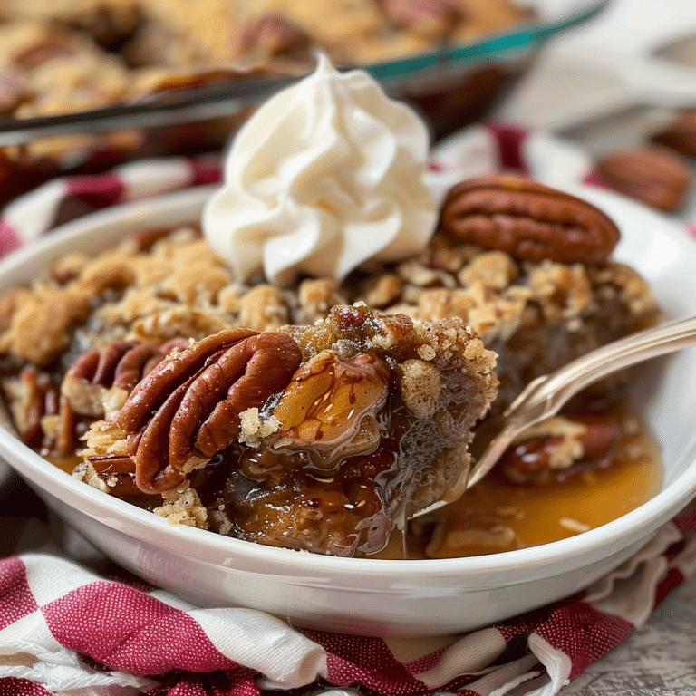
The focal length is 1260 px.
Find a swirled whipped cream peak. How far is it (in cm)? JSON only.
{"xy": [323, 181], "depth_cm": 25.9}
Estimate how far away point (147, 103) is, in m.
0.30
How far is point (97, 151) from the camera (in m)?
0.33
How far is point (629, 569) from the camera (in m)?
0.23
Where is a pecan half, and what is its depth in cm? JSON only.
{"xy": [202, 401], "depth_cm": 20.2}
